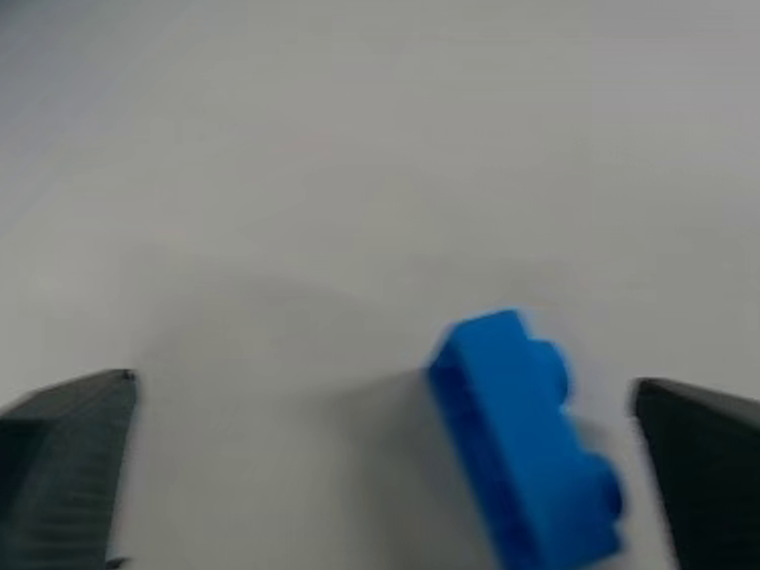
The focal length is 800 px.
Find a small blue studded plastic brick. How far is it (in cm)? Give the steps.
Location: (529, 445)
Opposite edges: (477, 317), (578, 568)
Apparent span = √((578 − 477)² + (568 − 317)²) = 271 px
Real span ≈ 3.2 cm
Depth = focal length × real span ÷ apparent span = 800 × 3.2 ÷ 271 = 9.4 cm
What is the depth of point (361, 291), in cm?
11.4
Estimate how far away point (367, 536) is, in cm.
10.1
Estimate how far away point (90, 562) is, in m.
0.080
